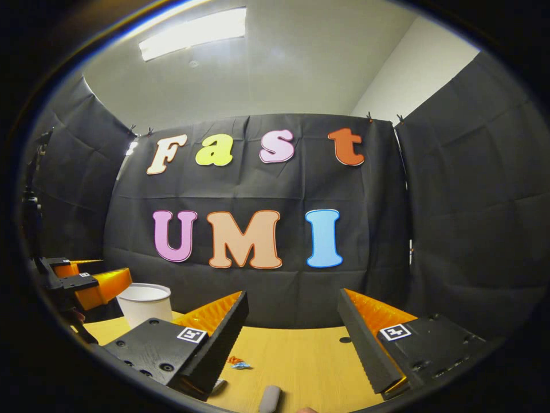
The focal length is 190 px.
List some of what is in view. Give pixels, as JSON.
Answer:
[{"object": "scraps", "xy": [239, 362]}]

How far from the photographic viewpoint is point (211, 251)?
93.2cm

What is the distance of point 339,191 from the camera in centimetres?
97.3

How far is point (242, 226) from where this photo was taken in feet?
3.140

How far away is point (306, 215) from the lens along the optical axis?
3.087 ft

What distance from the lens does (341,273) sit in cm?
82.2

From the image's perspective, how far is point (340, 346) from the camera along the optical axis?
50.1 centimetres

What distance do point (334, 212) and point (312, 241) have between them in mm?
210

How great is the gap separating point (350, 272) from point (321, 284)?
164 mm

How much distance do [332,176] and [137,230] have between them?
1.336 meters

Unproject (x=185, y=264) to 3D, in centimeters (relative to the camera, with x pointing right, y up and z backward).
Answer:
(-52.2, -36.9, -92.0)

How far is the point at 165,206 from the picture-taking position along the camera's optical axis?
3.431 feet

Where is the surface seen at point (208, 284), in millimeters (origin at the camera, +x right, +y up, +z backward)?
(-374, -475, -875)

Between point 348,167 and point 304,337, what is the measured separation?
106.8 centimetres

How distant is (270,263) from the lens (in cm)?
88.2
